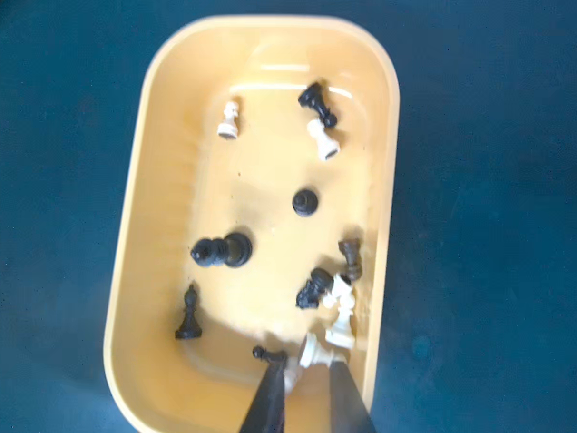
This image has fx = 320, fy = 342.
Measured only along the gripper's pointing direction, how far away from the fingertips is the cream pawn at pixel (315, 351)?
A. 9.7 centimetres B. 5.2 centimetres C. 2.8 centimetres D. 18.1 centimetres
A.
How far do I need to slide sideways to line up with the cream pawn at pixel (315, 351)? Give it in centimeters.
Right: 1.3 centimetres.
